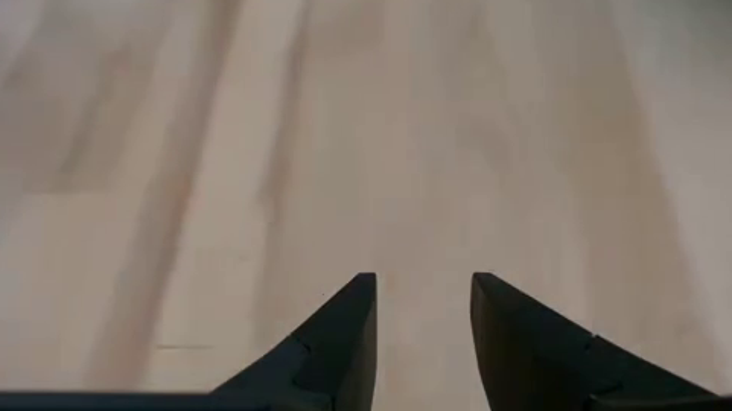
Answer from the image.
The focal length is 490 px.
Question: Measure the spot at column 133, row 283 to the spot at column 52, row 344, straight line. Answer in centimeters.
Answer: 4.0

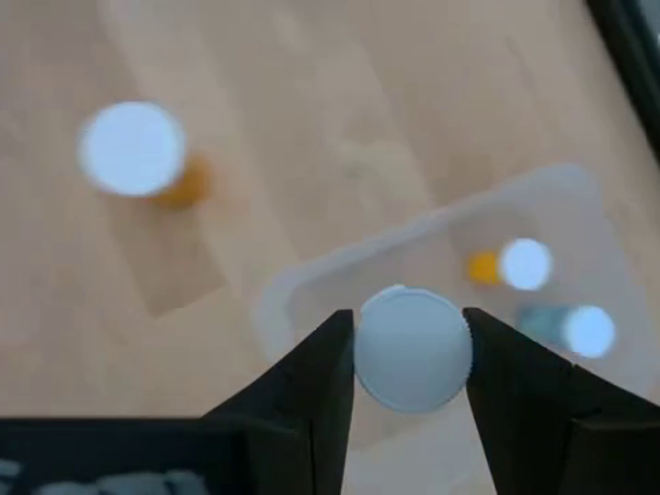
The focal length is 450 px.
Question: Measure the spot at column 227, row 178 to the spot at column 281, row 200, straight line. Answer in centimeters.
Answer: 3.5

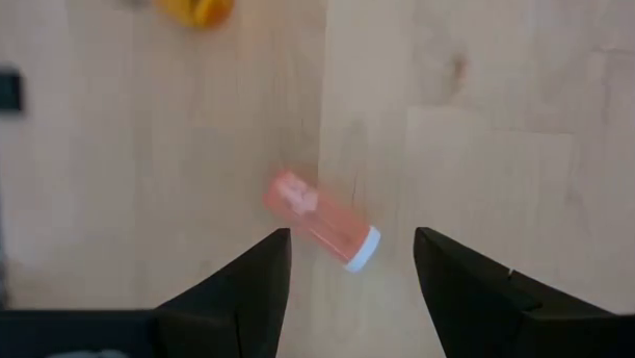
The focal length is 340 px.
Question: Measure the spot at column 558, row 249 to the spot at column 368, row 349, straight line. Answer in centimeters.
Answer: 12.3

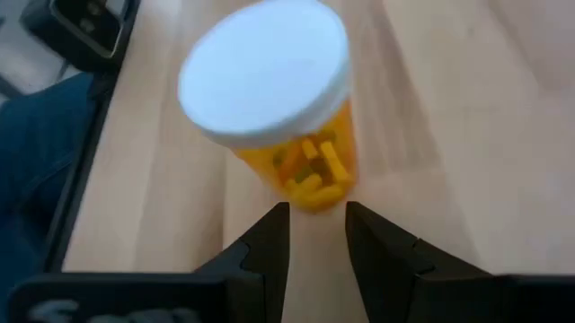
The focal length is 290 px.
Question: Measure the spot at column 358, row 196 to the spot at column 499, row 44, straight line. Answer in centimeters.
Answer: 9.2

